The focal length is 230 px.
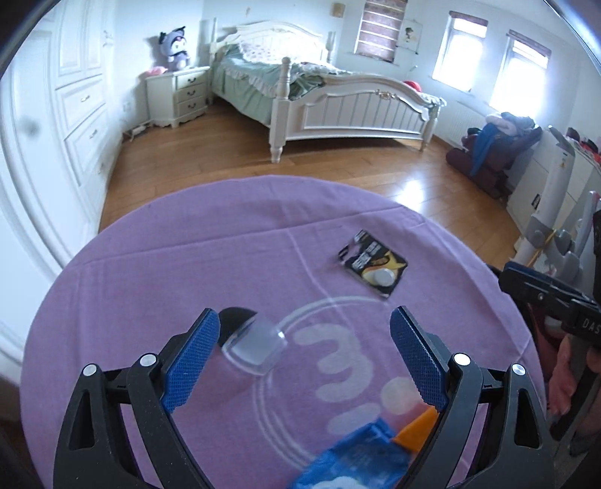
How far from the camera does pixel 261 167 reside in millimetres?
1397

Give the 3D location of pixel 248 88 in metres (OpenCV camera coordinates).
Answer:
(-0.420, -1.274, 1.454)

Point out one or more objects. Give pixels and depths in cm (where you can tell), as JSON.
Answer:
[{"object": "blue wrapper", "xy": [357, 459]}, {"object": "nightstand", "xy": [180, 94], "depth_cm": 167.9}, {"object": "white bed", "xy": [338, 98], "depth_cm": 132.8}, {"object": "black coin-battery card", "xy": [374, 263], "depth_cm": 22.1}, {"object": "clear plastic cap", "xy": [255, 348]}, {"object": "purple cloth", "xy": [150, 271], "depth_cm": 17.2}]

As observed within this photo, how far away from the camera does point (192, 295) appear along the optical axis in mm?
170

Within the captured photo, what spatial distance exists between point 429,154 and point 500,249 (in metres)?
1.45

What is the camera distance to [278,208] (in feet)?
0.81

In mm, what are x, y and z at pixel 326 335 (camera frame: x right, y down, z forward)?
(19, 64, 169)

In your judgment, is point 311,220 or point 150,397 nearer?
point 150,397

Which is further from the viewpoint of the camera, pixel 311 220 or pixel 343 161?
pixel 343 161

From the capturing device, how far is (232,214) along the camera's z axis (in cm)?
23.0

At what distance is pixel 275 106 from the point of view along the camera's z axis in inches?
45.91

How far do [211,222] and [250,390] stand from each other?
0.523 feet

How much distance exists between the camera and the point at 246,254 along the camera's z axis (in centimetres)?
20.5

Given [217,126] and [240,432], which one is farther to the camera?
[217,126]

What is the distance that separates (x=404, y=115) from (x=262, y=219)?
7.137ft

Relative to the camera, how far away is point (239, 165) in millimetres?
1391

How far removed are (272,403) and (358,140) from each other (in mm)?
2284

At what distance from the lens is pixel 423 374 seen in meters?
0.07
